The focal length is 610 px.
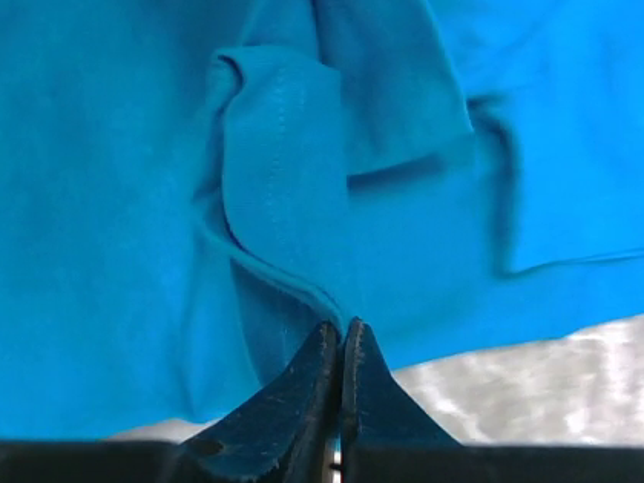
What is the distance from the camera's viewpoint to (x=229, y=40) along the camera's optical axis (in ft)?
0.655

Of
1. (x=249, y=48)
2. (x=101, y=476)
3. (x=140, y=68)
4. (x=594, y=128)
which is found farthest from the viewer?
(x=594, y=128)

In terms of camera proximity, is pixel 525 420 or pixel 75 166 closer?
pixel 75 166

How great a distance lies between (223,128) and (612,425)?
0.662 ft

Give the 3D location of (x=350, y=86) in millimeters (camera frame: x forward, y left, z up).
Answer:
(193, -9, 49)

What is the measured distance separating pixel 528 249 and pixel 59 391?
0.581 feet

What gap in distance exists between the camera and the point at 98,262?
20.9 cm

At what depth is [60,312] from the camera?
21.1cm

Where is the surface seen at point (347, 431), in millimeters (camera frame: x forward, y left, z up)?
(82, -4, -26)

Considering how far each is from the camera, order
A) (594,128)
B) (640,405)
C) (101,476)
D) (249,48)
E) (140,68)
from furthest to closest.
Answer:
(640,405) → (594,128) → (140,68) → (249,48) → (101,476)

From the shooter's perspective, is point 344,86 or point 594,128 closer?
point 344,86

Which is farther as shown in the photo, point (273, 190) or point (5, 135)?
point (5, 135)

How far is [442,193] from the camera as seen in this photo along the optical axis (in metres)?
0.222

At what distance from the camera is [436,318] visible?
0.750 feet

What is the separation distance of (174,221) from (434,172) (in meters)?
0.093

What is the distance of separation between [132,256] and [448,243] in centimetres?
11.3

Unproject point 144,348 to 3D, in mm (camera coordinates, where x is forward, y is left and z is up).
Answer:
(210, 61, -37)

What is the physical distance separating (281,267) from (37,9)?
0.375 feet

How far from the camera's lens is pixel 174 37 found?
202mm

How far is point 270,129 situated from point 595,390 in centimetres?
17.4

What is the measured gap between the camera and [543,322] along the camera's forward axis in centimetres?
23.5

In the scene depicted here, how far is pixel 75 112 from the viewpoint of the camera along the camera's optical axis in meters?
0.205

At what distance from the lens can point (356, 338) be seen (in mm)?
131
